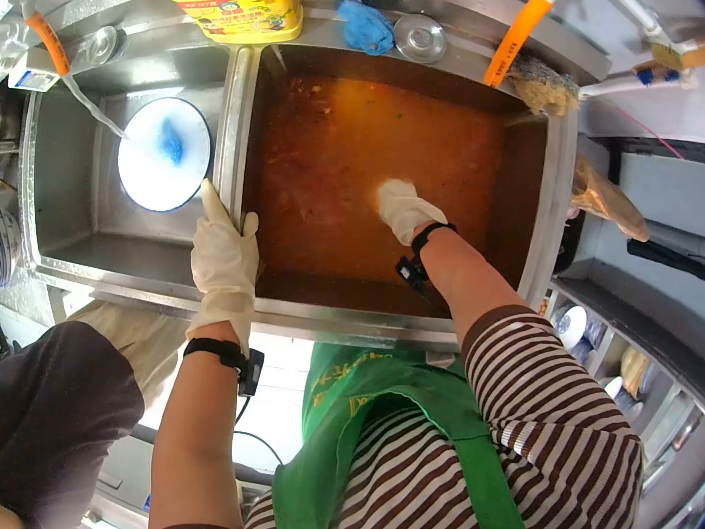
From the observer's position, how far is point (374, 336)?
1.630ft

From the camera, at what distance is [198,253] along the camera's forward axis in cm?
41.7

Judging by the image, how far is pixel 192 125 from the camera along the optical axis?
1.665 ft

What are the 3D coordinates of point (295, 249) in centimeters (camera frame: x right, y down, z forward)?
(-10.9, -2.9, 57.5)

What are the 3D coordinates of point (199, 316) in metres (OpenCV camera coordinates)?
(-0.205, 0.072, 0.365)

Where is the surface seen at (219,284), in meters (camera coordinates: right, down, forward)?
(-0.190, 0.029, 0.403)

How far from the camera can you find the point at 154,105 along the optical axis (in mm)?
478

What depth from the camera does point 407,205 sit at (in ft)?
1.849

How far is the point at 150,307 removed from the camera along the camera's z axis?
0.459 meters

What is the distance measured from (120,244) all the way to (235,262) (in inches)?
20.22

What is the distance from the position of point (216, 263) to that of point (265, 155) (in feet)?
0.833

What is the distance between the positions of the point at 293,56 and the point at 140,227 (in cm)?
56.4

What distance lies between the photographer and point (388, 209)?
23.03 inches

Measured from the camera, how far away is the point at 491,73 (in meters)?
0.239

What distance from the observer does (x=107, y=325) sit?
40.6cm
